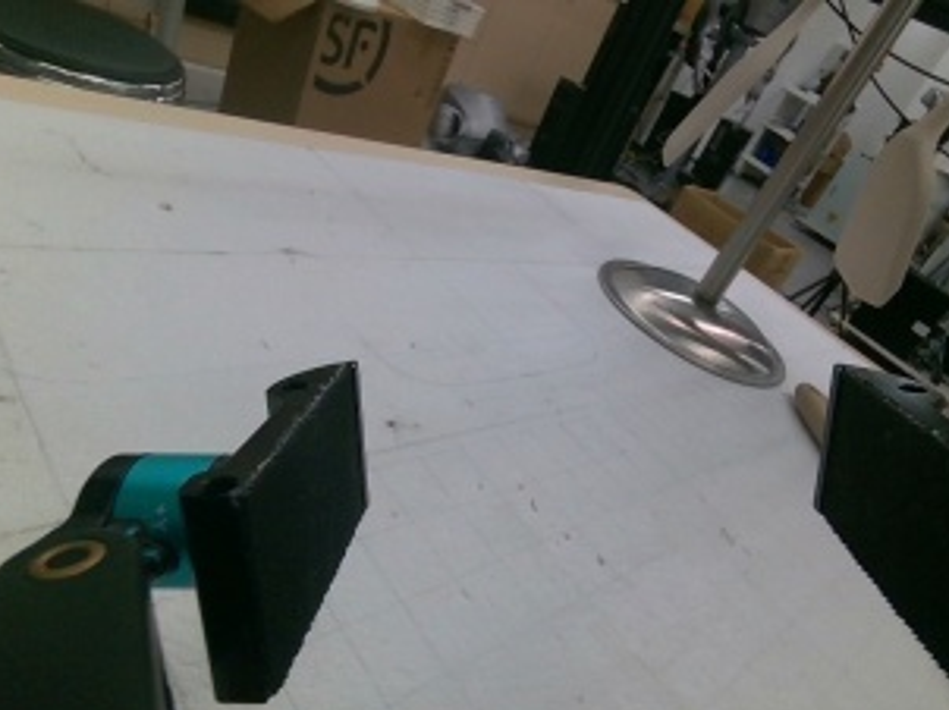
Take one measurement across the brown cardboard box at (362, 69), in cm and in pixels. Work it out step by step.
Real size ≈ 55.6 cm
Opposite edges: (234, 47), (441, 84)
Size in the image = √((441 - 234)² + (84 - 47)²) = 210 px
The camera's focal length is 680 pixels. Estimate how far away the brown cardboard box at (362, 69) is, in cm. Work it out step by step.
Distance from the camera = focal length · real size / size in the image = 680 · 55.6 / 210 = 180.0 cm
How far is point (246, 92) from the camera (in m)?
1.75
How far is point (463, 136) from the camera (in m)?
2.51
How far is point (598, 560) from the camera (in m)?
0.24
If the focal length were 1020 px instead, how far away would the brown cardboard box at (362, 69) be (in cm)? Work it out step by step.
Distance from the camera = focal length · real size / size in the image = 1020 · 55.6 / 210 = 270.1 cm
